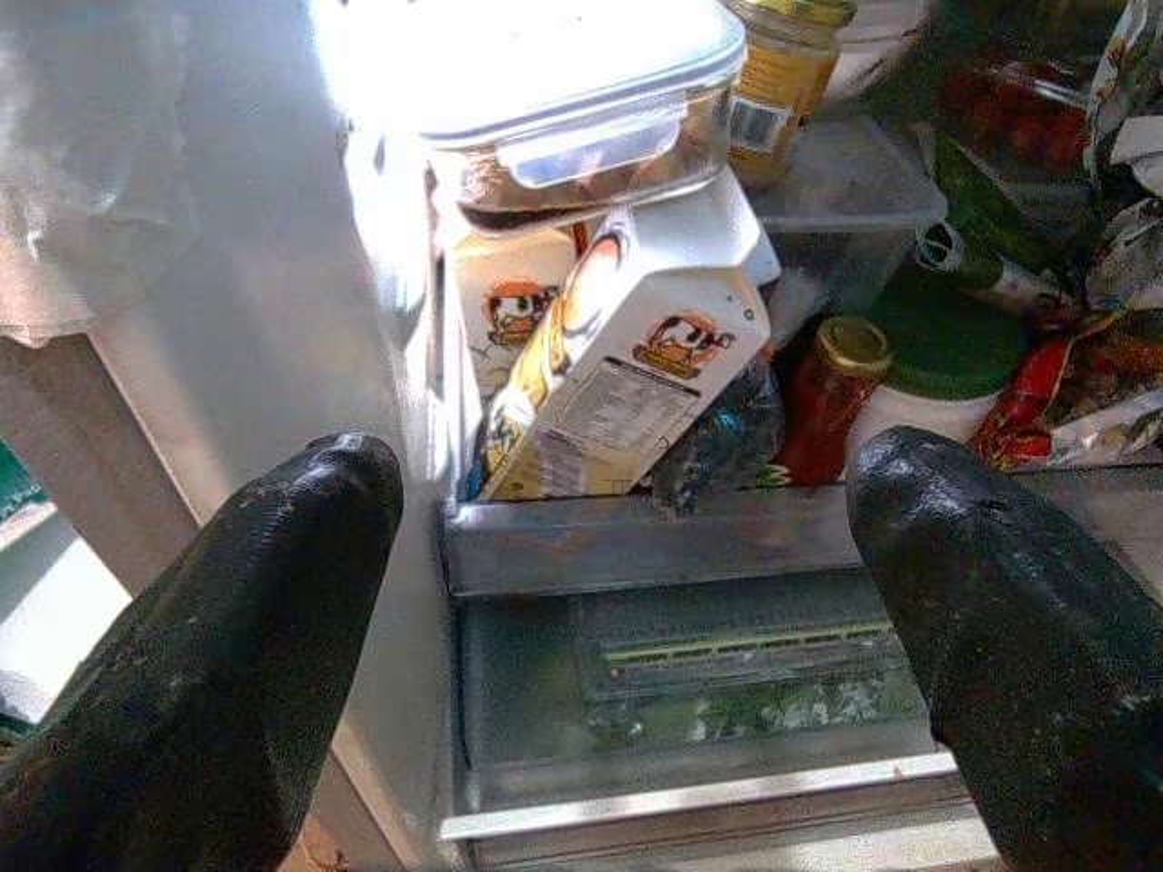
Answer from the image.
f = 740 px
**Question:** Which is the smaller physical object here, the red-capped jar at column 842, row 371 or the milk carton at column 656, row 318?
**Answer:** red-capped jar

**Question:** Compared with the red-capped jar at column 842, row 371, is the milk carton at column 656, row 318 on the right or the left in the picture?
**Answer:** left

